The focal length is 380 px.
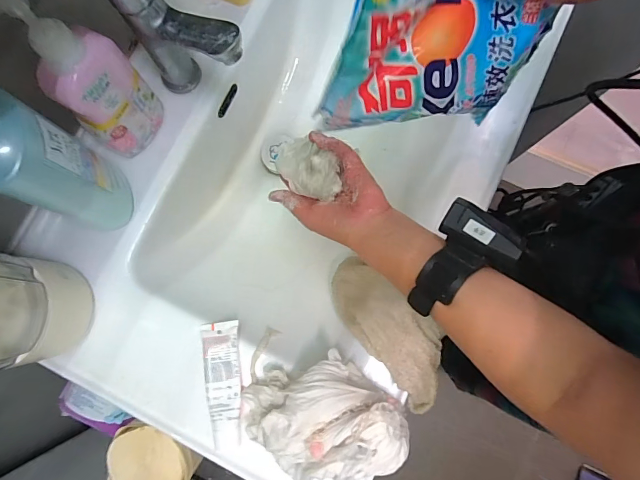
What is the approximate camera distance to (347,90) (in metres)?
0.295

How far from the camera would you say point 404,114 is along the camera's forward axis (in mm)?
337

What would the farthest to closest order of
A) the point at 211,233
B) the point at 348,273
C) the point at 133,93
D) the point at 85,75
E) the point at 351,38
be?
1. the point at 211,233
2. the point at 348,273
3. the point at 133,93
4. the point at 85,75
5. the point at 351,38

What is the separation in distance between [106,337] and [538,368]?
0.448 metres

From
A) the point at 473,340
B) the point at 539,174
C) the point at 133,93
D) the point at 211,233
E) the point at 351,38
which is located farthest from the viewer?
the point at 539,174

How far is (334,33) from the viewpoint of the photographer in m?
0.628

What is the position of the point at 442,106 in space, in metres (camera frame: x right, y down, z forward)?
(0.104, -0.114, 0.329)

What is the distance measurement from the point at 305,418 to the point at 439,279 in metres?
0.188

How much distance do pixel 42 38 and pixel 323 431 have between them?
44.7cm

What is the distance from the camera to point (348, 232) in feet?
1.308

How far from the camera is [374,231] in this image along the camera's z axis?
1.261 ft

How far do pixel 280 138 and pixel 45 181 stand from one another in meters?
0.375

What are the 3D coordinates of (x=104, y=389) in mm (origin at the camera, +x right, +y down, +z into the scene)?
(-251, 174, 432)

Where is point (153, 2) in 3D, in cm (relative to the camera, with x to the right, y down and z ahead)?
(-16.4, -23.3, 36.6)

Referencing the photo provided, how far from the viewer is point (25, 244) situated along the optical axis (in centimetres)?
44.2

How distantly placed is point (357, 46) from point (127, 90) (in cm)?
27.9

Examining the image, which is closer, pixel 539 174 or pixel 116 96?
pixel 116 96

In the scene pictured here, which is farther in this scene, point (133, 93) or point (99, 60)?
point (133, 93)

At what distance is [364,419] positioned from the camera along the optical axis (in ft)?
1.219

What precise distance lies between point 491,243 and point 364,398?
20.0 cm

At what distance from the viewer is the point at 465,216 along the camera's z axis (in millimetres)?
338

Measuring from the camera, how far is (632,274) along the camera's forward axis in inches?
13.82

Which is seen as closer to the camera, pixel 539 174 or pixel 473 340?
pixel 473 340
